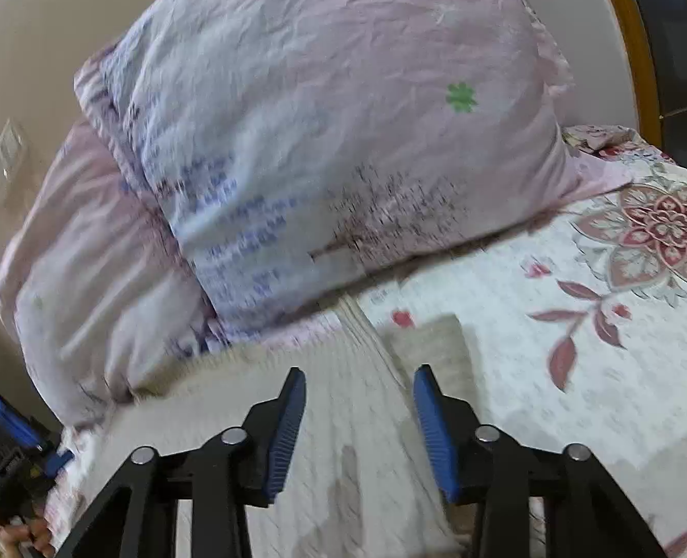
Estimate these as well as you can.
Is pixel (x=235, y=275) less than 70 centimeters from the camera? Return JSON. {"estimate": true}
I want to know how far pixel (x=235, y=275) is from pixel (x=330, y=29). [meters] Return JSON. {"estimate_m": 0.230}
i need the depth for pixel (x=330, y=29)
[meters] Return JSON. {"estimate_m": 0.178}
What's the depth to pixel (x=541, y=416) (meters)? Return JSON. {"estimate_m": 0.142}
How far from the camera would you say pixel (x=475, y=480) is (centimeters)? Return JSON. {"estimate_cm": 6.0}
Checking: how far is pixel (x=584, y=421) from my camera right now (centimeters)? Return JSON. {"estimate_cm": 12.3}
